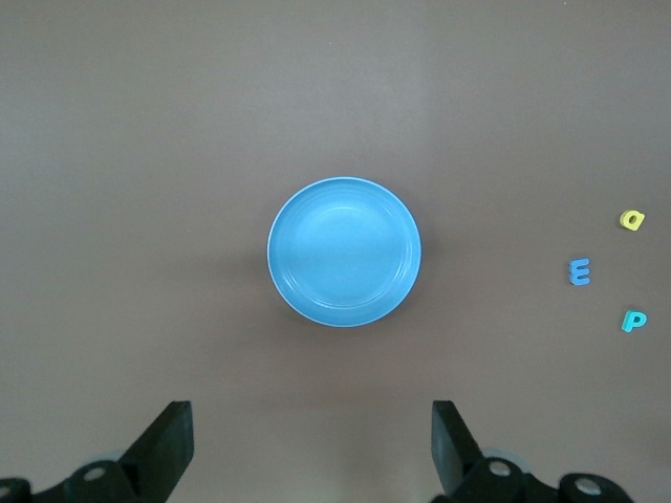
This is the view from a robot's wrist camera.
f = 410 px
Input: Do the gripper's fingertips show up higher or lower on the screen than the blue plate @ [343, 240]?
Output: lower
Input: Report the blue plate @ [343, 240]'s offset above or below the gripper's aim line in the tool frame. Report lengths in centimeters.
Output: up: 5.0
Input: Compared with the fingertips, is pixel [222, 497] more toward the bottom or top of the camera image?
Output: bottom
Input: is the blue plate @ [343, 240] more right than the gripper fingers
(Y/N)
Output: Y
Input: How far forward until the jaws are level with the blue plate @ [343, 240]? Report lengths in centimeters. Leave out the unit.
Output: 37.9
